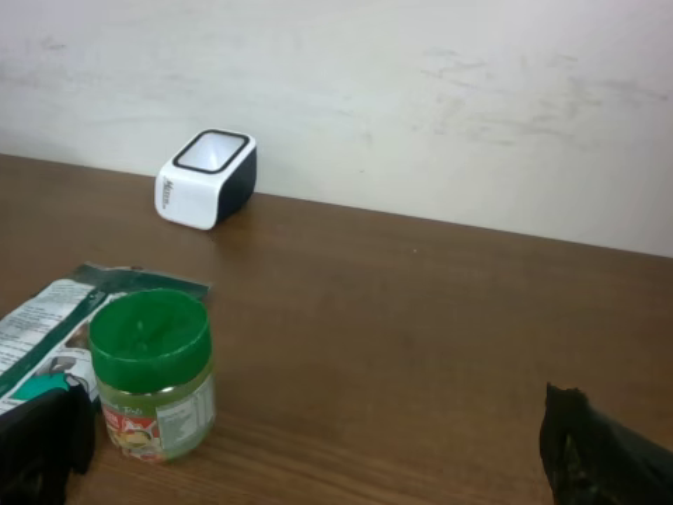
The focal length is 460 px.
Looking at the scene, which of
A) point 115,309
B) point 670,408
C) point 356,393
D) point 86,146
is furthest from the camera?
point 86,146

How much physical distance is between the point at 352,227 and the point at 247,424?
12.89 inches

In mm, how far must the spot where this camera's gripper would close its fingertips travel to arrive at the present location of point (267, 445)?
216

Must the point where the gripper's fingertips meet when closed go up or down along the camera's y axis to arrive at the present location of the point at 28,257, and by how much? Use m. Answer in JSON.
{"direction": "up", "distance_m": 0.029}

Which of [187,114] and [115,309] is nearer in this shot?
[115,309]

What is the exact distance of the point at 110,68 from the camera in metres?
0.614

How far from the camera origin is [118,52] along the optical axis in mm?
601

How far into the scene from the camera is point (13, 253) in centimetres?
45.2

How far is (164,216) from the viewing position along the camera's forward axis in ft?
1.787

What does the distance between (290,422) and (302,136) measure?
0.410m

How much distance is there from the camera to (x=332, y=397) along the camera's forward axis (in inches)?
12.97

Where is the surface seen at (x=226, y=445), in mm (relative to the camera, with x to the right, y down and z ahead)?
(-70, 122, 284)

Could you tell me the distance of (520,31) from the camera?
0.516m

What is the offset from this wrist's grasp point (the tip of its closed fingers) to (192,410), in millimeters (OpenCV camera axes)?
(-76, 56, 161)

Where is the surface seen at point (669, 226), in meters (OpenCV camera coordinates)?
(0.408, -0.032, 0.584)

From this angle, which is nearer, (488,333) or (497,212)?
(488,333)

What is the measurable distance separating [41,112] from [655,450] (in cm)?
81.4

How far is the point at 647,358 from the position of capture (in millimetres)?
413

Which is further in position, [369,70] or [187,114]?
[187,114]

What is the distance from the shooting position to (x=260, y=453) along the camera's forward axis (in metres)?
0.281

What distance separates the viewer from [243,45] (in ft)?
1.872

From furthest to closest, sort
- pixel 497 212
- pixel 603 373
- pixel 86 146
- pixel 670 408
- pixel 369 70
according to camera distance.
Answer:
1. pixel 86 146
2. pixel 497 212
3. pixel 369 70
4. pixel 603 373
5. pixel 670 408

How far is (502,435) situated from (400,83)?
0.412m

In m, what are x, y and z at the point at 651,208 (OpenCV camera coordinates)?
(0.382, -0.054, 0.578)

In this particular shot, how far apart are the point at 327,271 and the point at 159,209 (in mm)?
227

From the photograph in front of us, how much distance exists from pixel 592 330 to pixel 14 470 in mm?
472

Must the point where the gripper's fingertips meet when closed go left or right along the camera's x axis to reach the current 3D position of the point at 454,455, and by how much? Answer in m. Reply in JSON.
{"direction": "right", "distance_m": 0.083}
